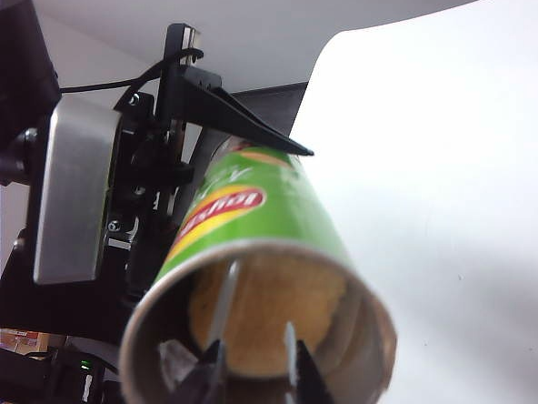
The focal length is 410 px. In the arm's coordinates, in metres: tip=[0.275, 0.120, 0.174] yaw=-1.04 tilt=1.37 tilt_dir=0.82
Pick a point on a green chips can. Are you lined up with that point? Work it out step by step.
Green chips can: pixel (228, 308)
Where the gripper would land if lowered vertically: (389, 378)
Offset right in the image ≈ -0.033 m
Offset up in the image ≈ 0.021 m
Image right, in the arm's axes = (cos(yaw), sin(yaw)) = (cos(-1.04), sin(-1.04)) = (0.506, -0.862)
Image up, in the arm's axes = (-sin(yaw), cos(yaw)) = (0.862, 0.506)
Move = offset right · image right + offset up · image up = -0.033 · (0.506, -0.862) + 0.021 · (0.862, 0.506) = (0.001, 0.039) m
Target = tip + move = (0.275, 0.120) + (0.001, 0.039) = (0.276, 0.159) m
Distance to move = √(0.001² + 0.039²) = 0.039 m
Lined up (within 0.02 m)? 0.039 ≥ 0.02, so no
